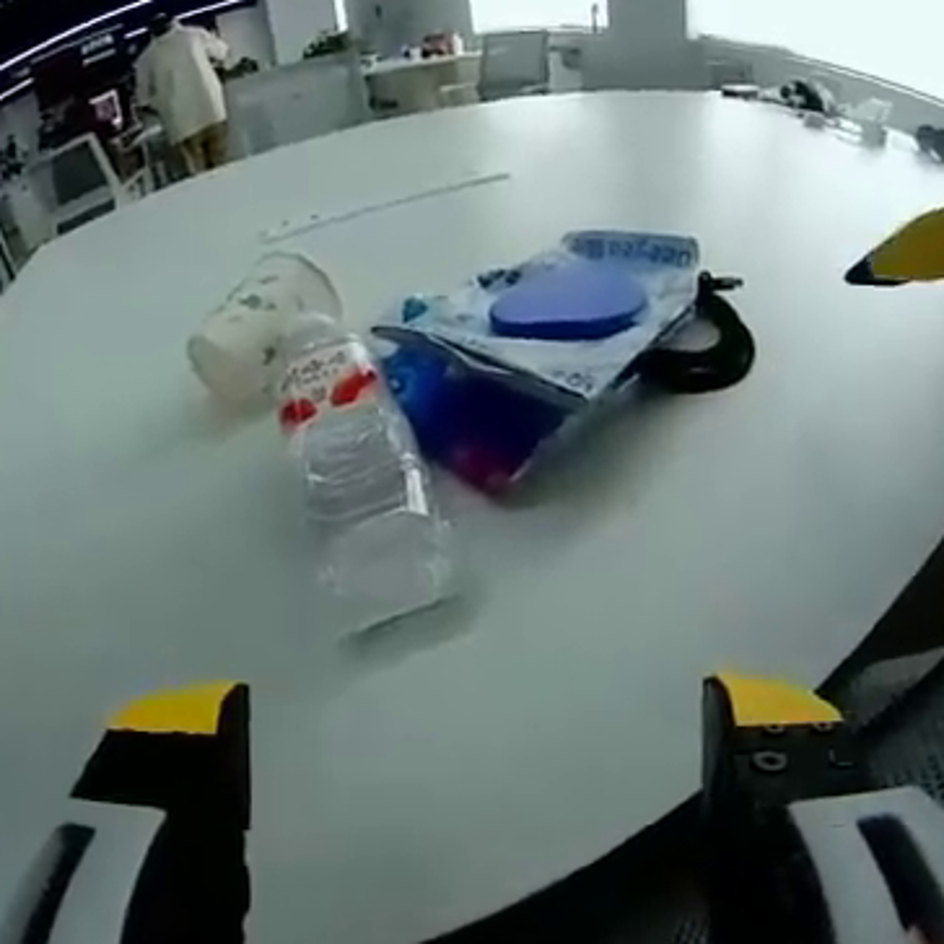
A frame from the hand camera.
- the bottle at (x=348, y=478) observed depth: 198 millimeters
- camera-to-white table at (x=94, y=504) distance: 263 millimeters
- the bottle at (x=348, y=478) aperture needed: 43 millimeters
- the blue pouch at (x=543, y=328) distance to camera: 259 millimeters
